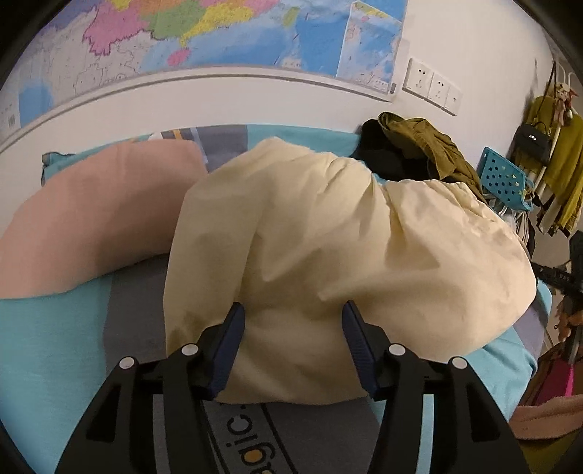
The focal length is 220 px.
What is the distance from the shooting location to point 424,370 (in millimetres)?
64

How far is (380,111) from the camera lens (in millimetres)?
391

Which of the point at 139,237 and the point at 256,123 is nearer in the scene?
the point at 139,237

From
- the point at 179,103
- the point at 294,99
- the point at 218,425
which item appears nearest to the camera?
the point at 218,425

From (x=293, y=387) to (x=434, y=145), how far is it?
43.0 cm

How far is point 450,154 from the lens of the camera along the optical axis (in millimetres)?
362

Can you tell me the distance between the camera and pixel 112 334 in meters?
0.12

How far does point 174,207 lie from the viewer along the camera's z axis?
0.493ft

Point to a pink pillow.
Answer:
(84, 219)

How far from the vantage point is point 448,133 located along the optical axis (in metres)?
0.48

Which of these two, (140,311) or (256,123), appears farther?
(256,123)

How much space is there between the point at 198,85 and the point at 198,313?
1.114ft

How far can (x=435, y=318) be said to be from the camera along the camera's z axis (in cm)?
11.0

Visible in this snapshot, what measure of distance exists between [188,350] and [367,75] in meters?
0.49

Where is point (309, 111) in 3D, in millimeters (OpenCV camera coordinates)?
(30, -254, 355)

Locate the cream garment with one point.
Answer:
(310, 237)

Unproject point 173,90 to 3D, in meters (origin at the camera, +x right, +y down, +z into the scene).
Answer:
(-0.185, -0.245, 0.245)

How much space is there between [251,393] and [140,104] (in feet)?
1.31

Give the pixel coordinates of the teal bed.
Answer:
(47,346)

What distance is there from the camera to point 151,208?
142mm
